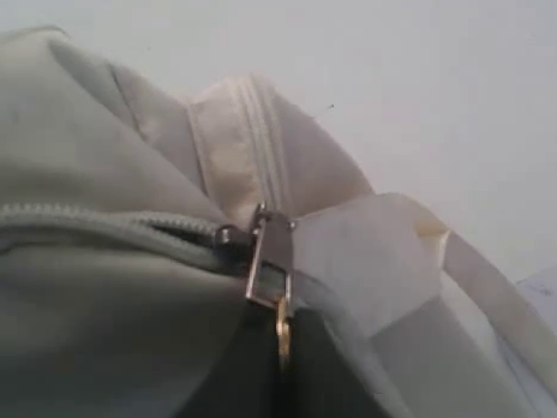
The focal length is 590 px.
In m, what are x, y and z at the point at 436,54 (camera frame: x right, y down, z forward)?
(0.094, -0.092, 0.349)

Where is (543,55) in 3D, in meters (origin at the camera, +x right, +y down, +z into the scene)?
(0.157, -0.091, 0.351)

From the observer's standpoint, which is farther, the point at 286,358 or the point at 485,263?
the point at 485,263

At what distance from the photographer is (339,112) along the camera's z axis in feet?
1.08

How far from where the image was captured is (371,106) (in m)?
0.33

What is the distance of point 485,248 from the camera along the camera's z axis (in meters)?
0.30

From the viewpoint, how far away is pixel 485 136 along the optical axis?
1.073 ft

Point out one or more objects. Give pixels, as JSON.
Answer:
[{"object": "zipper teeth", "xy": [47, 221]}, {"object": "slider", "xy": [268, 254]}]

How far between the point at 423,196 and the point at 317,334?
22.1 cm

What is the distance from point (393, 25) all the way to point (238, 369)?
0.31 metres

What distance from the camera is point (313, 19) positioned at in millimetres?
355

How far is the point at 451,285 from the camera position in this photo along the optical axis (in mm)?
296

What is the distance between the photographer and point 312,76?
339 millimetres

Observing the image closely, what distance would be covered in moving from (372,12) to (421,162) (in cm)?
10.5

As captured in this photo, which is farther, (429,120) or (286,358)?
(429,120)

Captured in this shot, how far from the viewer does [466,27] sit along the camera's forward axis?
358mm

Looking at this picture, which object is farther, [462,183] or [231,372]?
[462,183]

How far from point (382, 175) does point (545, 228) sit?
8.7 cm
